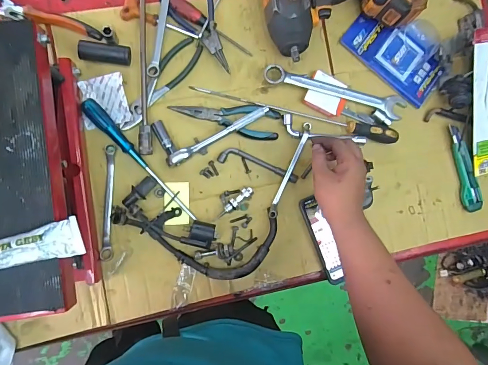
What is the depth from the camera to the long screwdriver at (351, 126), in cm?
61.3
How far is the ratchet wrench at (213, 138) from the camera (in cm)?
58.8
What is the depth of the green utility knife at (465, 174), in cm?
66.9
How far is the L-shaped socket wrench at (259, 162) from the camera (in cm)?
60.8
